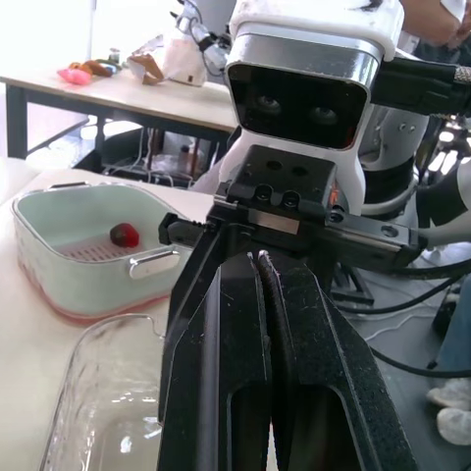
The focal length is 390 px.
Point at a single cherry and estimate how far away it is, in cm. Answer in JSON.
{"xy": [125, 234], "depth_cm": 43.7}
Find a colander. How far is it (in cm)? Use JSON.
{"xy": [73, 210], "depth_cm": 42.9}
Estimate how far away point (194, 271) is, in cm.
13.5
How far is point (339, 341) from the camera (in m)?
0.06
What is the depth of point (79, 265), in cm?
30.6
